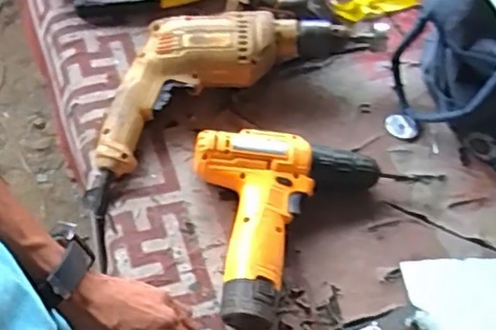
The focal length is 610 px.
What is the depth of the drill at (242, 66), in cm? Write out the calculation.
Edge pixels: (89, 192), (386, 31)
Physical size: about 38.4 cm
Size in pixels = sqrt((386 - 89)^2 + (192 - 31)^2) = 338 px
Distance = focal length * physical size / size in pixels = 610 * 38.4 / 338 = 69.3 cm
